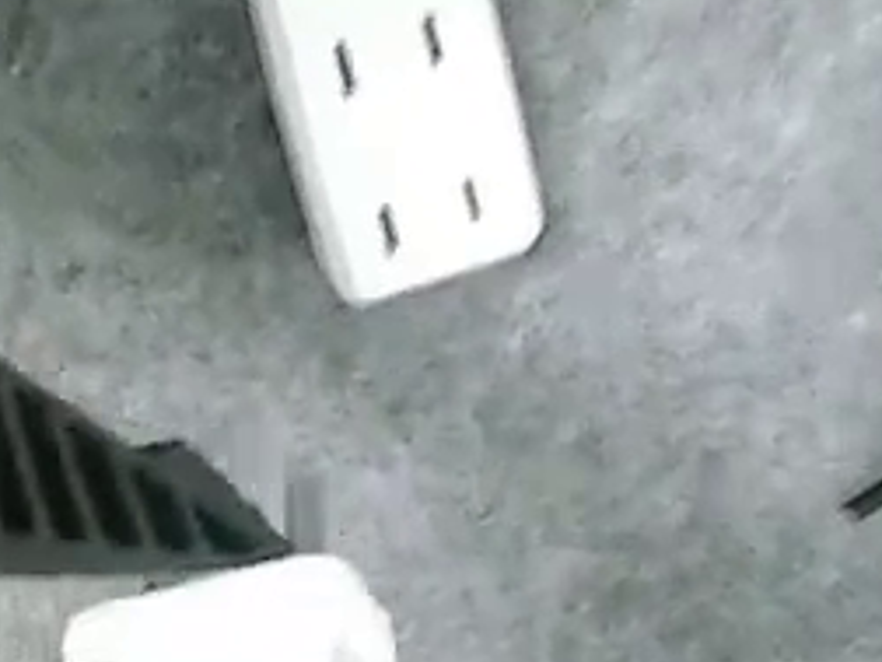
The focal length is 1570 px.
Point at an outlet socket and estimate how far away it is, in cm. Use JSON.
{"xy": [386, 78], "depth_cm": 20.4}
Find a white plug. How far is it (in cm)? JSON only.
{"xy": [222, 649], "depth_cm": 11.4}
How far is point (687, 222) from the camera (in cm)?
23.4
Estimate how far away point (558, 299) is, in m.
0.237
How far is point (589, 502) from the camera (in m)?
0.249
